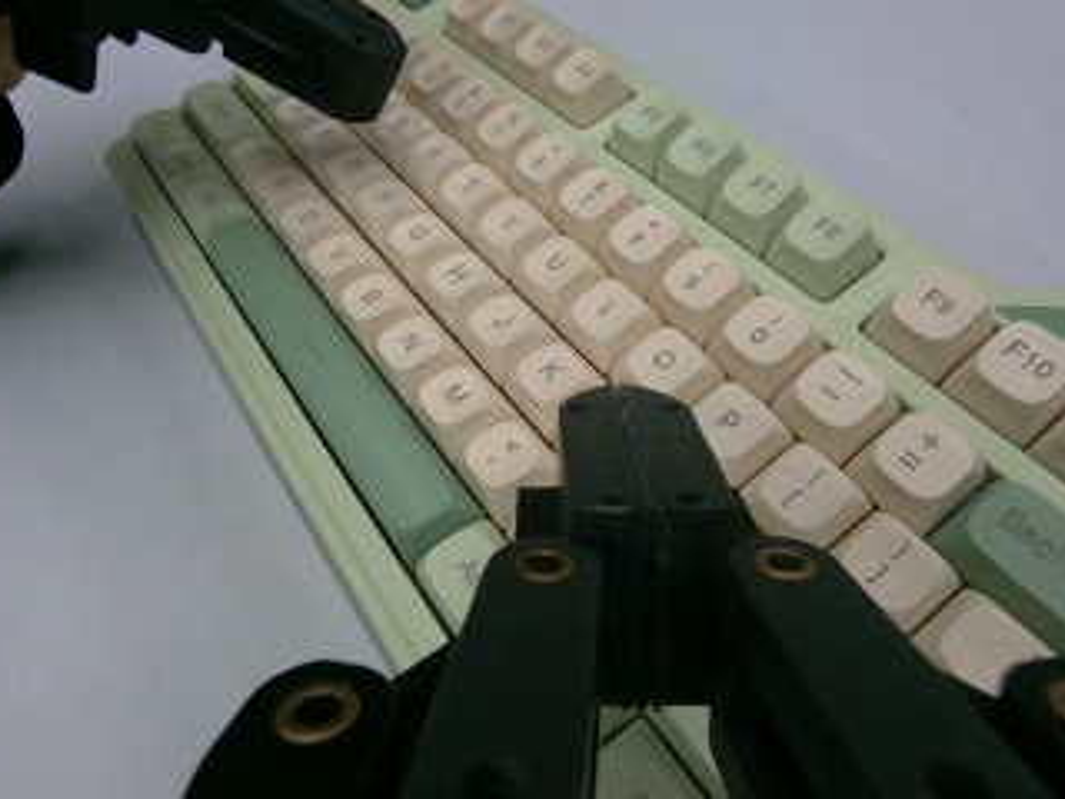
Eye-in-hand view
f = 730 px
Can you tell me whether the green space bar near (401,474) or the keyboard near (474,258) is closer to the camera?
the green space bar

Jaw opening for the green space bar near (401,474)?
18 millimeters

